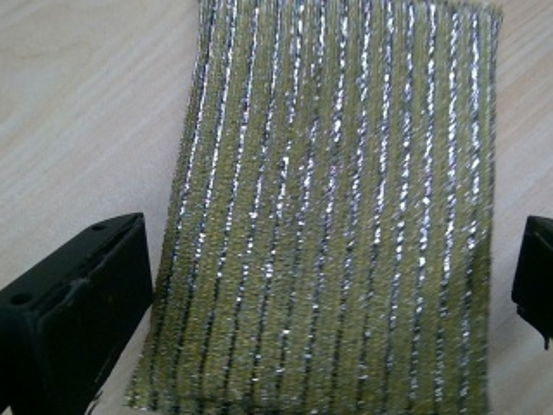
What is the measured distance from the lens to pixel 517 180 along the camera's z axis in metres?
0.11

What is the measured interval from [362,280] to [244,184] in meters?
0.04

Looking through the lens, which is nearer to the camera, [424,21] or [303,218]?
[303,218]

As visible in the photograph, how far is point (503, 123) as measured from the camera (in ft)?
0.38

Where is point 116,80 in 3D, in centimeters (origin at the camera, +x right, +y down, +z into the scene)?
(-5.3, -4.2, 12.7)

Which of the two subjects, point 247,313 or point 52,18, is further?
point 52,18

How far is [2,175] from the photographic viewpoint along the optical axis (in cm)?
12.4

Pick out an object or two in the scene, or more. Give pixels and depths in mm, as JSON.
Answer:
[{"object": "scourer", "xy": [329, 215], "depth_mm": 99}]

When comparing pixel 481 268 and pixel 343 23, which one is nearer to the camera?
pixel 481 268

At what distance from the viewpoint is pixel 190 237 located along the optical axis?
0.10 meters

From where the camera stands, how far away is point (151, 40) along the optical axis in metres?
0.13

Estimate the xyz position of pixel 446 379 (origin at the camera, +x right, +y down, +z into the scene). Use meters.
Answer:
(0.042, 0.043, 0.090)

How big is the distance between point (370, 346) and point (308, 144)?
0.06 meters

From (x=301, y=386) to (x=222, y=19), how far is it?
0.11 metres

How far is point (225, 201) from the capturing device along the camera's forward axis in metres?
0.10

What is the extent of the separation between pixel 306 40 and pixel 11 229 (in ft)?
0.35

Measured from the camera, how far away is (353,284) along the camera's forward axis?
3.75 inches

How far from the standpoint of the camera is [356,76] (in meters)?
0.10
